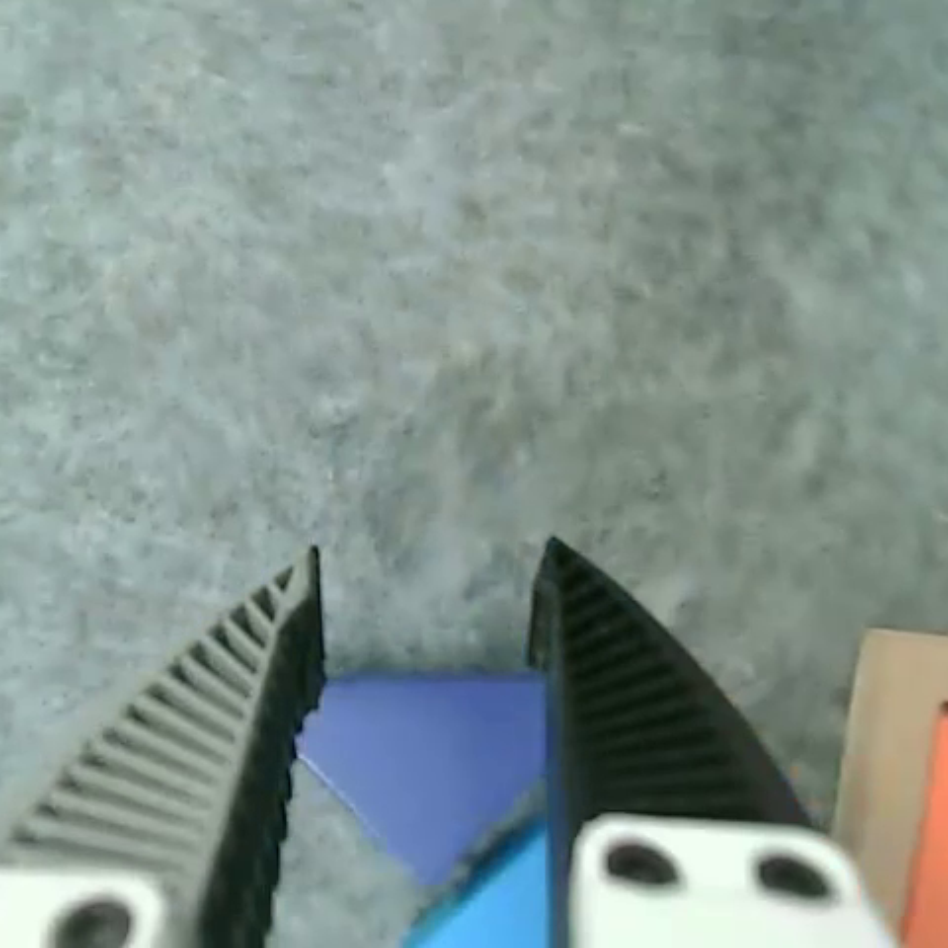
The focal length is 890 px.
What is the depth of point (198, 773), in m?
0.09
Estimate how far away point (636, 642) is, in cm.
10.7
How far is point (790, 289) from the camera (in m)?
0.15
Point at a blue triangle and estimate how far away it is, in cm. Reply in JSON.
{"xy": [429, 755], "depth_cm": 14.5}
